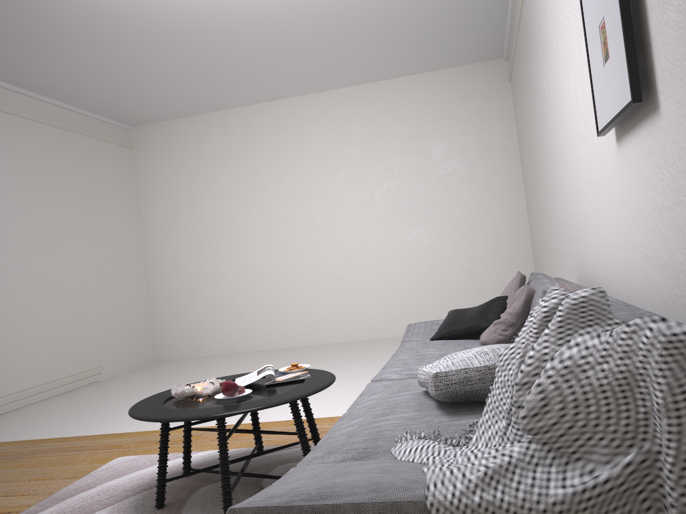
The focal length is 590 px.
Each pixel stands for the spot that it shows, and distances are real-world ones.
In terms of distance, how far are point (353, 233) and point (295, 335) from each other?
1.53 meters

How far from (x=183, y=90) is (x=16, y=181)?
80.0 inches

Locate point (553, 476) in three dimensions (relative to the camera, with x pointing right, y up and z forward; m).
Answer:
(0.35, -0.41, 1.12)

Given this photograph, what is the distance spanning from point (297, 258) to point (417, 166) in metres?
1.94

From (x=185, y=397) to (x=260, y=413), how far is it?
147 centimetres

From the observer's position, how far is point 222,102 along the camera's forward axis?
24.7 feet

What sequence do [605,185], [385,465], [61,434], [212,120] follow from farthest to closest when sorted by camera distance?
[212,120] > [61,434] > [605,185] > [385,465]

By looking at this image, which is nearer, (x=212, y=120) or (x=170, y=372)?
(x=170, y=372)

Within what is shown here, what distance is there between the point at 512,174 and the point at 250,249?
3478 mm

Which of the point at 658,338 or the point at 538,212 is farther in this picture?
the point at 538,212

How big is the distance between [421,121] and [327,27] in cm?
210

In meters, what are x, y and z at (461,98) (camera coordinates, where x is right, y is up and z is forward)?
(1.16, 1.95, 7.26)

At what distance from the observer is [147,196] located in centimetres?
808

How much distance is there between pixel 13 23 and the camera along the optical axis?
472 centimetres

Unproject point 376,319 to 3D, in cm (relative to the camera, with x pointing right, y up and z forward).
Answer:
(12, -78, 751)

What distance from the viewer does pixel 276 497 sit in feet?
3.99

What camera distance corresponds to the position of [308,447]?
259cm

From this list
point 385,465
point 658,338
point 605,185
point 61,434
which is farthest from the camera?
point 61,434

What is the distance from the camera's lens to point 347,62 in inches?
260

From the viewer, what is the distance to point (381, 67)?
695 centimetres

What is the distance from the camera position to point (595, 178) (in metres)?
2.87

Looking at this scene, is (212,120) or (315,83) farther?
(212,120)

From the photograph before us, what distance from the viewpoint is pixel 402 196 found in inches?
292
